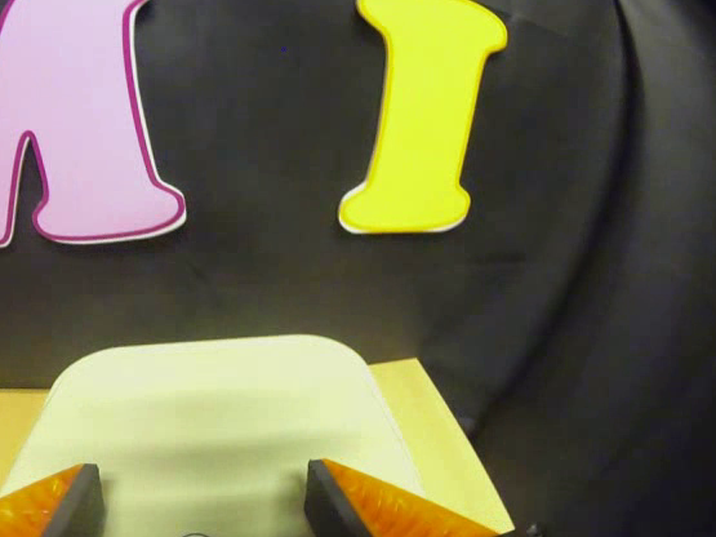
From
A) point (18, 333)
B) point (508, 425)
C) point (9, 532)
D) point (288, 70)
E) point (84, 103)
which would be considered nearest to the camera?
point (9, 532)

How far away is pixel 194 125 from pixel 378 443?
0.970 ft

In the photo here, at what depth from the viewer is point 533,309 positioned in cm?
60.5

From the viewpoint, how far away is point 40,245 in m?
0.31

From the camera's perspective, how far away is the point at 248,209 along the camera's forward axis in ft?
1.22

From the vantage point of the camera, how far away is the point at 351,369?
258 millimetres

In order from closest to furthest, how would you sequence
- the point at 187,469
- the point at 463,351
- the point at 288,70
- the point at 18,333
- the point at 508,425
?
1. the point at 187,469
2. the point at 288,70
3. the point at 18,333
4. the point at 463,351
5. the point at 508,425

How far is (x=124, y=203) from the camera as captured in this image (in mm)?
319

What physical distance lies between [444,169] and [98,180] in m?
0.33

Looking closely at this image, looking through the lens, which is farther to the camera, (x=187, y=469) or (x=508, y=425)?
(x=508, y=425)

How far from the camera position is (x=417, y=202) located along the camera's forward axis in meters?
0.43

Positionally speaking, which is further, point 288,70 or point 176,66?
point 288,70

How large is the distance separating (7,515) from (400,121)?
408 mm

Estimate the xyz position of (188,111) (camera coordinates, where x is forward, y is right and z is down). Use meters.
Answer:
(0.297, -0.126, -0.149)

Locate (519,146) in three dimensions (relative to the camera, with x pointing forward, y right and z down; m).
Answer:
(0.431, 0.196, -0.152)

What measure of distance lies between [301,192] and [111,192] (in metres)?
0.17

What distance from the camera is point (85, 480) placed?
0.10 m

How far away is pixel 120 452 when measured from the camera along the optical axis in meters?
0.16

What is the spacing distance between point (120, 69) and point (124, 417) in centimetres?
28.9

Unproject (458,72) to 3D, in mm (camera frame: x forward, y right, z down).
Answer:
(355, 116, -207)

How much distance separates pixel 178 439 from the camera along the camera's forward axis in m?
0.18

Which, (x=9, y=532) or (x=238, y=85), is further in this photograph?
(x=238, y=85)

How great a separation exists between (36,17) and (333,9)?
0.24 m
